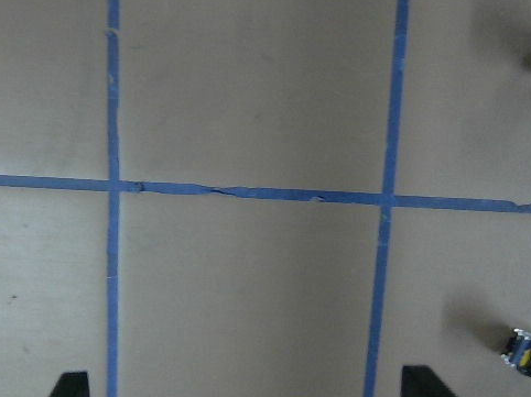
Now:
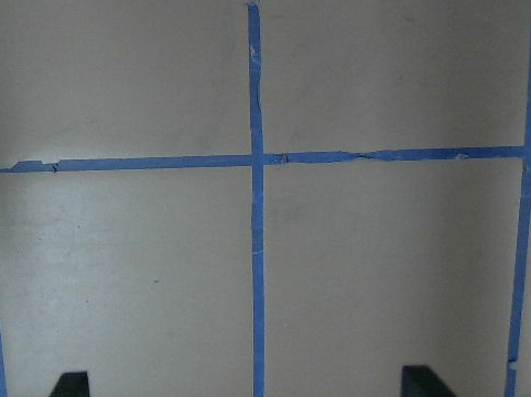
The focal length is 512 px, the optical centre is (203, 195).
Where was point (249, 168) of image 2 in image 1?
[106, 194]
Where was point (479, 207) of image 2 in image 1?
[334, 251]
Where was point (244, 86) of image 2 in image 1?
[102, 113]
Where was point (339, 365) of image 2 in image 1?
[190, 396]
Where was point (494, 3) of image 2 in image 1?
[354, 47]
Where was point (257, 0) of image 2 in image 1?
[116, 30]
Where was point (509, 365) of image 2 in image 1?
out of view
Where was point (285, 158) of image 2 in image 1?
[141, 187]
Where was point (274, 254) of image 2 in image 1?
[129, 280]
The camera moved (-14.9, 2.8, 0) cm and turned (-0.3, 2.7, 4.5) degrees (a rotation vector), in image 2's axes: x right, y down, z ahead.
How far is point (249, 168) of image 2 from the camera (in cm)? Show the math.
In image 1: (106, 194)
Lens distortion: small
Without the rotation = (106, 194) rotated by (0.3, -2.7, -4.5) degrees = (81, 200)
Disparity in x = 81 - 249 = -168 px
Pixels from centre = 81 - 203 = -122 px
Depth = (focal length * move right - pixels from centre * move ahead) / disparity = (512 * (-14.9) - (-122) * 0) / (-168) = (-7628.8 - 0) / (-168) = -7628.8 / (-168) = 45.4 cm
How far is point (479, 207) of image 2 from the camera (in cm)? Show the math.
In image 1: (334, 251)
Lens distortion: small
Without the rotation = (334, 251) rotated by (0.3, -2.7, -4.5) degrees = (312, 238)
Disparity in x = 312 - 479 = -167 px
Pixels from centre = 312 - 203 = 109 px
Depth = (focal length * move right - pixels from centre * move ahead) / disparity = (512 * (-14.9) - 109 * 0) / (-167) = (-7628.8 - 0) / (-167) = -7628.8 / (-167) = 45.7 cm
